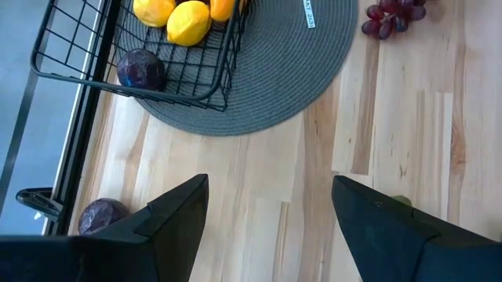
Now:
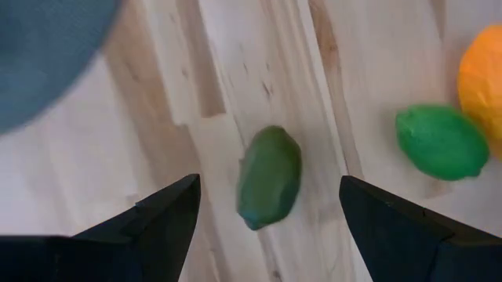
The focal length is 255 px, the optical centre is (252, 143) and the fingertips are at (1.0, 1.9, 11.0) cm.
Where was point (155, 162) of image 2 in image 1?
[309, 189]
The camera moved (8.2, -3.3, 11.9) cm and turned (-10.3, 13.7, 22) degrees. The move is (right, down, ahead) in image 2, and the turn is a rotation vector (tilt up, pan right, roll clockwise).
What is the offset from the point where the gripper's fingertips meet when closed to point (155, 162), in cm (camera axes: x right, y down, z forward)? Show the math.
In image 1: (309, 189)
Lens distortion: small
With the camera's turn undone = (309, 189) rotated by (10.3, -13.7, -22) degrees = (252, 131)
Shift in x = 252 - 155 = 97 px
Pixels from centre = 252 - 252 = 0 px
Depth = (focal length × move right - pixels from centre × move ahead) / shift = (255 × 8.2 - 0 × 11.9) / 97 = (2091 - 0) / 97 = 2091 / 97 = 21.6 cm
Right of the camera = (x - centre x) × depth / focal length = (155 - 252) × 21.6 / 255 = -8.2 cm
Down from the camera = (y - centre y) × depth / focal length = (162 - 143) × 21.6 / 255 = 1.6 cm
Offset = (right, down, depth) - fingertips = (-8.2, 1.6, 21.6) - (1.0, 1.9, 11.0) = (-9.2, -0.3, 10.6) cm
Between the fingers? no
